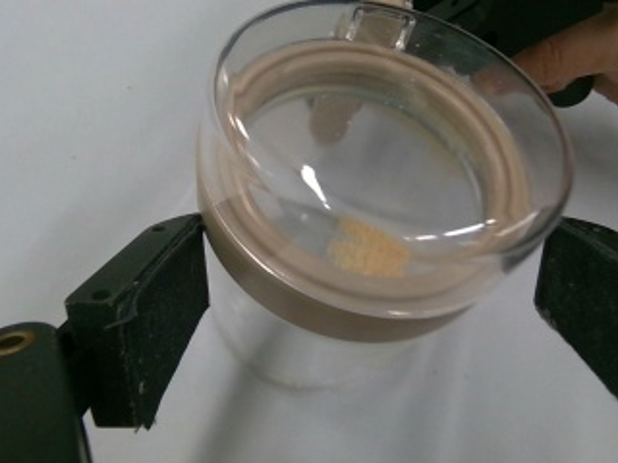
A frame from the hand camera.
1. How far back from the lens is the point at (317, 26)?
10 centimetres
2. If you measured from the camera, would the point at (107, 87) or the point at (483, 332) be closer?
the point at (483, 332)
3. i need the depth for the point at (487, 141)
10 centimetres
4. Give me the direct distance from the point at (535, 99) to the point at (487, 141).
2 centimetres
5. What depth would a depth sensor at the camera report for the point at (535, 99)?
10 centimetres
6. Could you work out the distance between the point at (107, 87) and the point at (483, 332)?
22 centimetres
7. how far away is the point at (472, 373) from the camera in this shot
17 centimetres
8. What's the depth to the point at (68, 267)?
17 centimetres
